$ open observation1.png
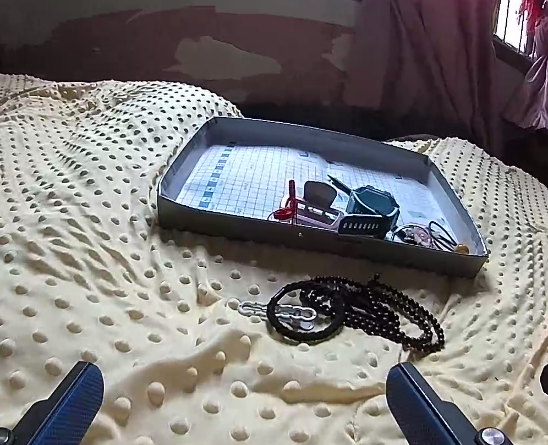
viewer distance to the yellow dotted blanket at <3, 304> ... 15.0 centimetres
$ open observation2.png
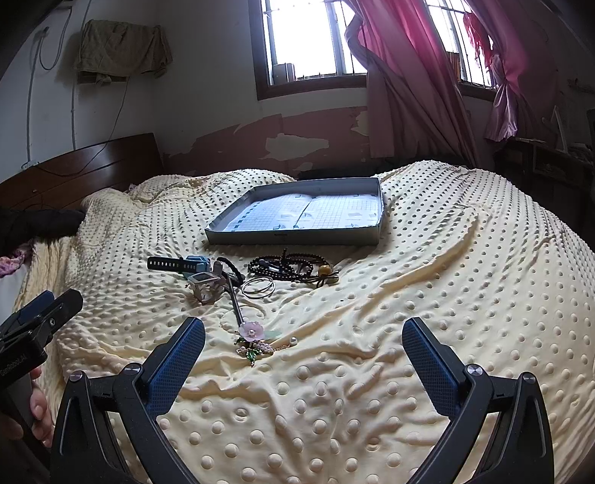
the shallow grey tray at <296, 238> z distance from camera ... 39.1 centimetres
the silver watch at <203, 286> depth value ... 28.4 centimetres
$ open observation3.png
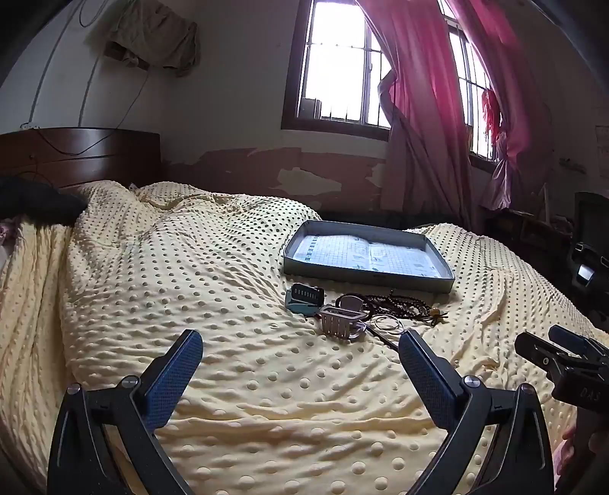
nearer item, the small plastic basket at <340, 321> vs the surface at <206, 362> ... the surface at <206, 362>
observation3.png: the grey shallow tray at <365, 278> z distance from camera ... 42.0 centimetres
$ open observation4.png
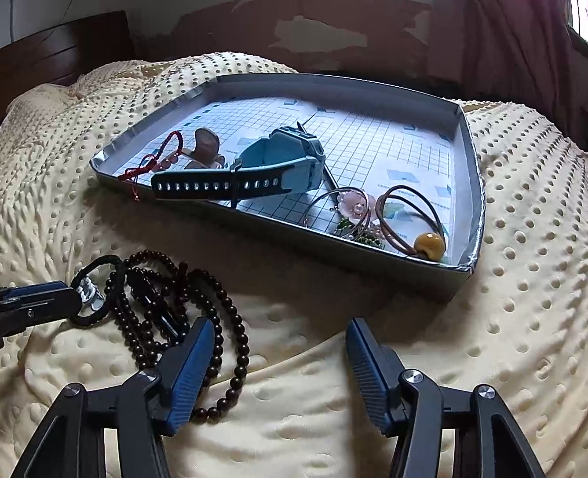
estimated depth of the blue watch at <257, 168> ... 14.6 centimetres
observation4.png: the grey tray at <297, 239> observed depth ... 14.1 centimetres
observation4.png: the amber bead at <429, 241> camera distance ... 13.3 centimetres
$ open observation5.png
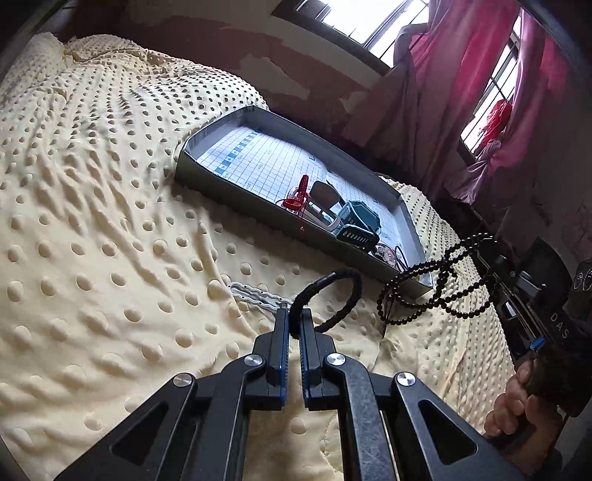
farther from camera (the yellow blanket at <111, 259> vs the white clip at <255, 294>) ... the white clip
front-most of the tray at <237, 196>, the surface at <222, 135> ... the tray at <237, 196>
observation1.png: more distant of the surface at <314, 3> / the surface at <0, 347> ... the surface at <314, 3>
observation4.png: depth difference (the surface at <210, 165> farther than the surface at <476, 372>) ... 9.2 centimetres
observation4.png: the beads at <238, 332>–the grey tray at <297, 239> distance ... 5.6 centimetres
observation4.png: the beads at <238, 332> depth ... 12.3 centimetres
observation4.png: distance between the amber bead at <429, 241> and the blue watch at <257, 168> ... 10.2 centimetres
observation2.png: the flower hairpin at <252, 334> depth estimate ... 21.1 centimetres
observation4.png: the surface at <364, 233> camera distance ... 15.2 centimetres
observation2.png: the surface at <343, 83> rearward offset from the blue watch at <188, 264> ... 75.5 centimetres
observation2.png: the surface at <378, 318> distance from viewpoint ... 21.1 centimetres
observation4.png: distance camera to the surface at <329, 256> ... 14.1 centimetres
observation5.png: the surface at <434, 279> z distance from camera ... 34.5 centimetres
